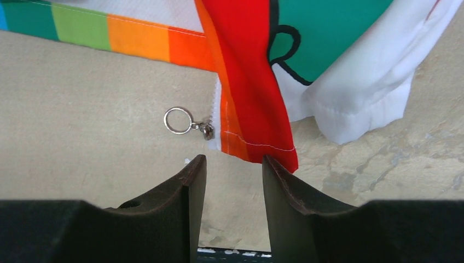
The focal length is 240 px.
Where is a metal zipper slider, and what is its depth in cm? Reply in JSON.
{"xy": [203, 125], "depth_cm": 17.4}
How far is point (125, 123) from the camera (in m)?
0.178
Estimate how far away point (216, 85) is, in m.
0.162
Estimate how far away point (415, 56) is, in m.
0.120
